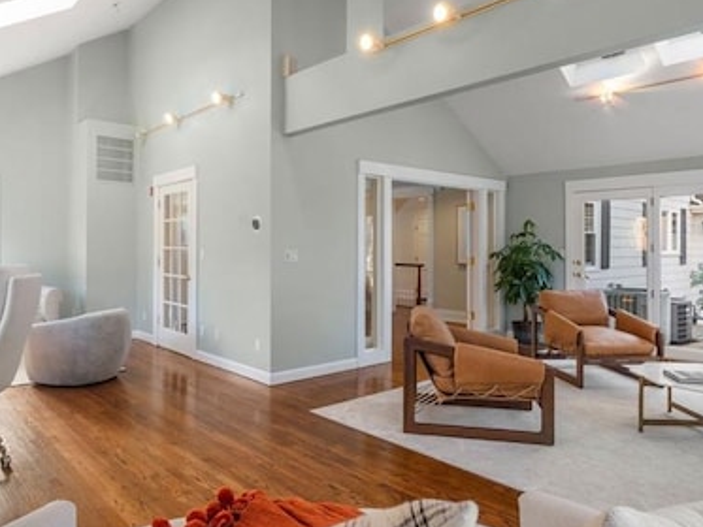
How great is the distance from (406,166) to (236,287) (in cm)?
235

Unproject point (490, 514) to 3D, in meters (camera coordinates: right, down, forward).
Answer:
(0.63, 1.15, 2.58)

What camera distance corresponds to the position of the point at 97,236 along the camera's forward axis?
21.1 ft

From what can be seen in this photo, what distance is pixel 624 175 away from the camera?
652 centimetres

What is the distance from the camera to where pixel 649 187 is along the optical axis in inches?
249

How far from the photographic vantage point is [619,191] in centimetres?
661

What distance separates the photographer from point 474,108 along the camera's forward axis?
653 cm

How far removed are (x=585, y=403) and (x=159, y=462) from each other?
322 cm

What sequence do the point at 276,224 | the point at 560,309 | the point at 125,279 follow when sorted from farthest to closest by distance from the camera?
the point at 125,279, the point at 560,309, the point at 276,224

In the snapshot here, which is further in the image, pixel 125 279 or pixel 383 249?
pixel 125 279

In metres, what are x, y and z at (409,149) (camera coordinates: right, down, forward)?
(0.63, -1.30, 6.02)

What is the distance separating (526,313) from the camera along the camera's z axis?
7129 millimetres

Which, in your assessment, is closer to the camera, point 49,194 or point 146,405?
point 146,405

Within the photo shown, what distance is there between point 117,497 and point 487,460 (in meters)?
2.02

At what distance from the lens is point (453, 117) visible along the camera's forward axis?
668 centimetres

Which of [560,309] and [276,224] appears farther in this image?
[560,309]

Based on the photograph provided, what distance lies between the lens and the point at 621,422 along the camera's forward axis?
12.9 feet

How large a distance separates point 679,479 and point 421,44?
2.91 meters

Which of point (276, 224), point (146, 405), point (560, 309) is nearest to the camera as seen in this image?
point (146, 405)

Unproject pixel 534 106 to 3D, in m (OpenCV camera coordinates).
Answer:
(2.03, -1.79, 6.15)

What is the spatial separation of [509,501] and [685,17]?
2.43m

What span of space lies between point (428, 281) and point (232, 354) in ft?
16.9

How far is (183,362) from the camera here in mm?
5471
